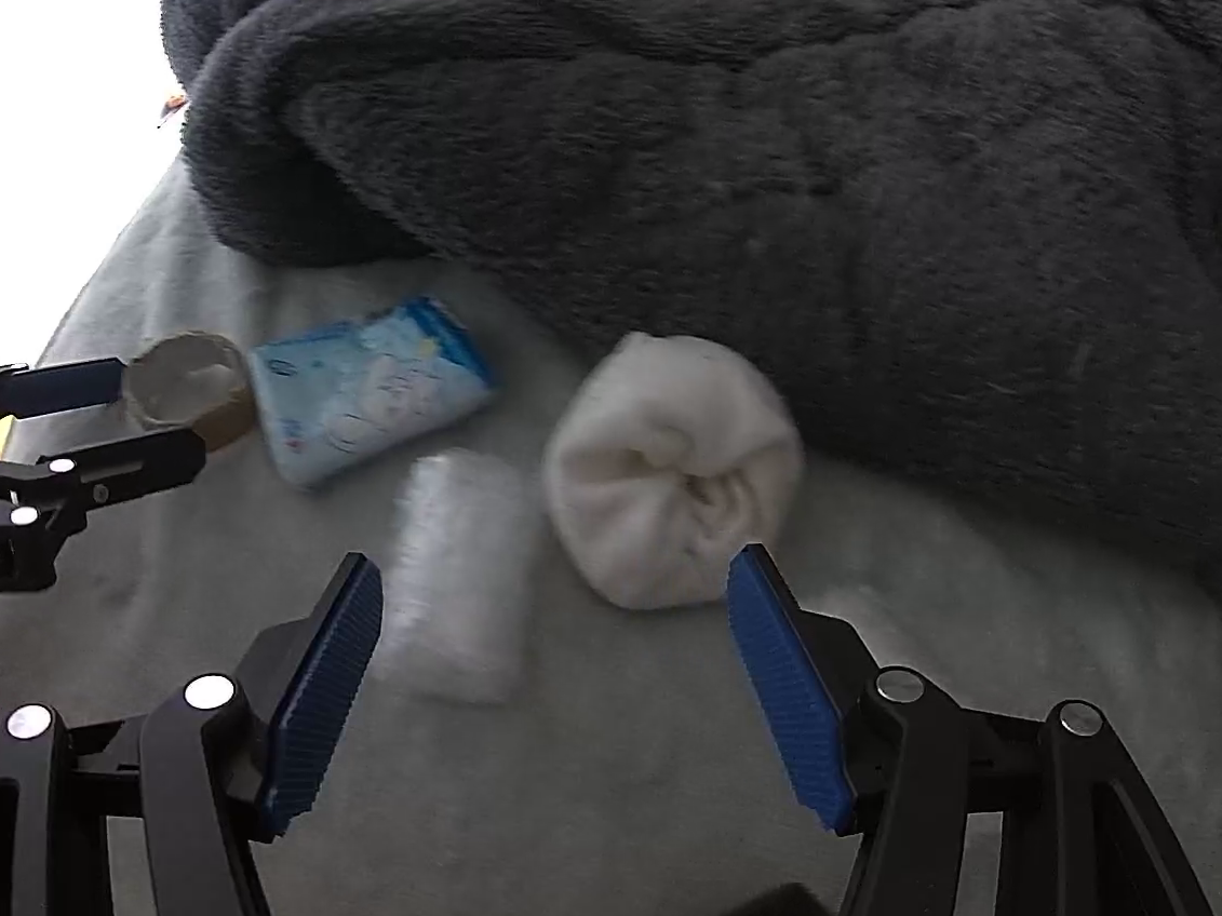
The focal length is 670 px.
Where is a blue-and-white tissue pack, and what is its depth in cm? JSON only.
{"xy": [348, 389], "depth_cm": 20.4}
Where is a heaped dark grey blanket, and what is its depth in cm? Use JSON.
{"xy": [1050, 199], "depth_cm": 13.8}
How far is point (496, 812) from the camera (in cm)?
12.8
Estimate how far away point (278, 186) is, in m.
0.238
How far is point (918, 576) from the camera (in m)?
0.160
